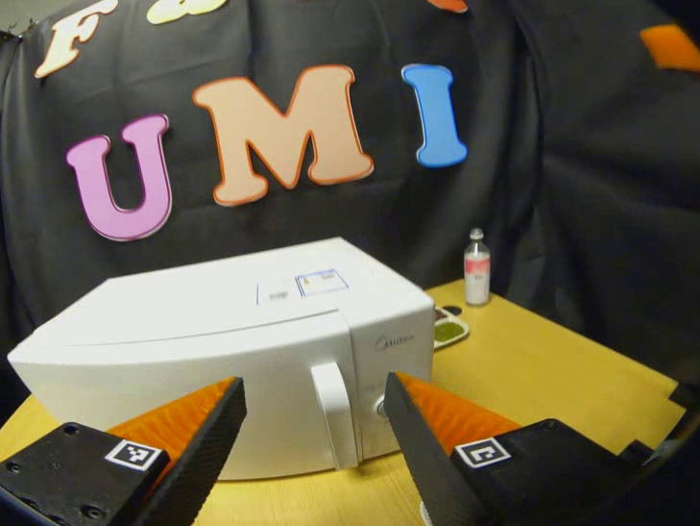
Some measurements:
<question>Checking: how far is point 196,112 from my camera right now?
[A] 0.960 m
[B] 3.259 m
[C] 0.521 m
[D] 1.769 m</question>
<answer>C</answer>
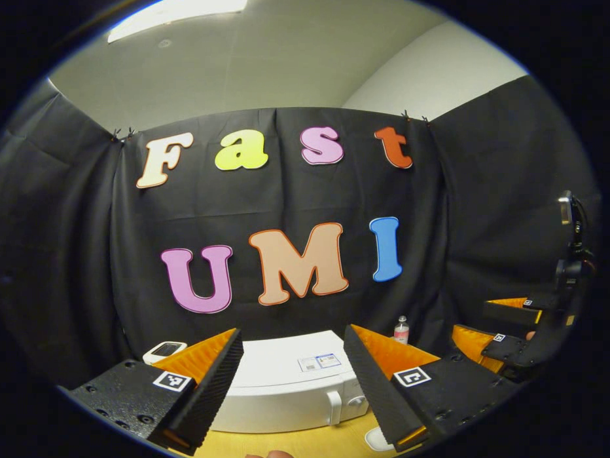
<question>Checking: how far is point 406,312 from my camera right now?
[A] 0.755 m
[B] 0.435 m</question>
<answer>A</answer>
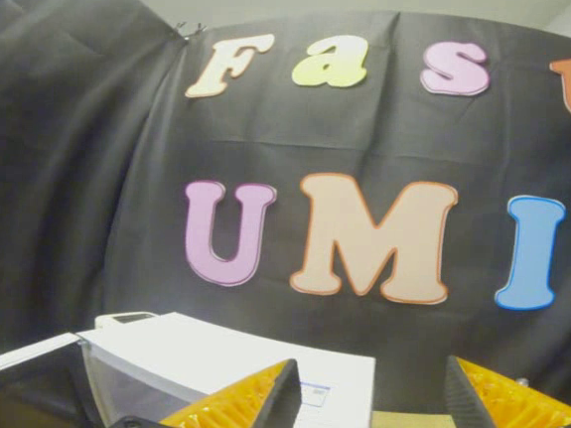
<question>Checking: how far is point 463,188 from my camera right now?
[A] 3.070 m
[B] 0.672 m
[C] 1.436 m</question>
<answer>B</answer>
